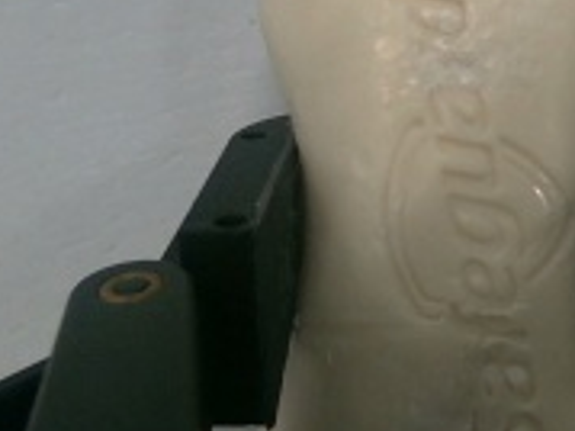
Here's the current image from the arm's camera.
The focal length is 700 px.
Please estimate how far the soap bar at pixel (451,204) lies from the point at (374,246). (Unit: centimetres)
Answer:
~0.9cm.
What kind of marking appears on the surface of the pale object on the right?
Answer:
It bears raised or impressed lettering with a curved outline around part of it.
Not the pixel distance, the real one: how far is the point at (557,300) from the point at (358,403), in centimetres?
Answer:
~2.5cm.
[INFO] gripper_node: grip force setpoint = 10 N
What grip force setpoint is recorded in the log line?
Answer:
The recorded grip force setpoint is 10 N.
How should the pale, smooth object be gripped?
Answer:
Gently but firmly, as it may slip.
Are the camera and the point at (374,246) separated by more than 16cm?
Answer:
No.
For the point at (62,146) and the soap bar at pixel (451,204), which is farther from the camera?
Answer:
The point at (62,146).
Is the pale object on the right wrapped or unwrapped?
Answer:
Unwrapped.
